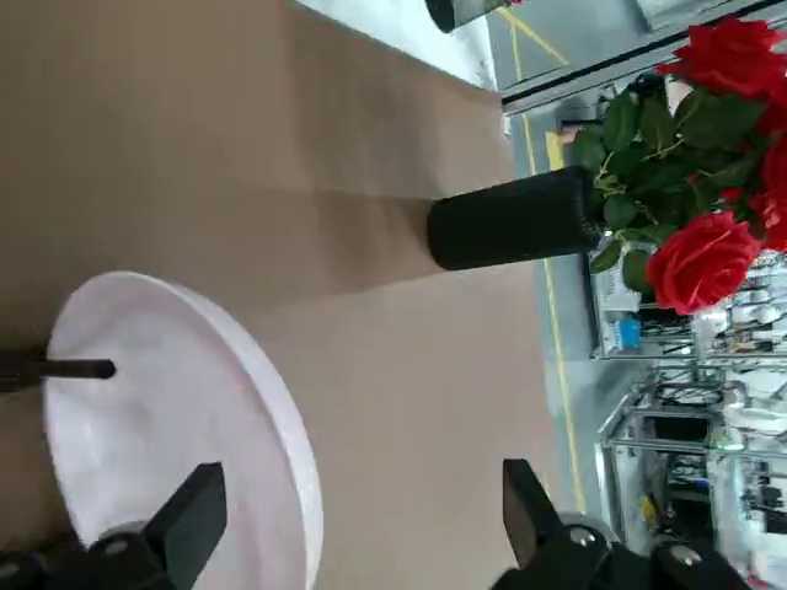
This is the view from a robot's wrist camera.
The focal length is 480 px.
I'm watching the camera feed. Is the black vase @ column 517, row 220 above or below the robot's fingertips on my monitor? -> Above.
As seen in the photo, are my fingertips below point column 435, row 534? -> No.
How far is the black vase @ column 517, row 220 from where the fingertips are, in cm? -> Approx. 41.6 cm.
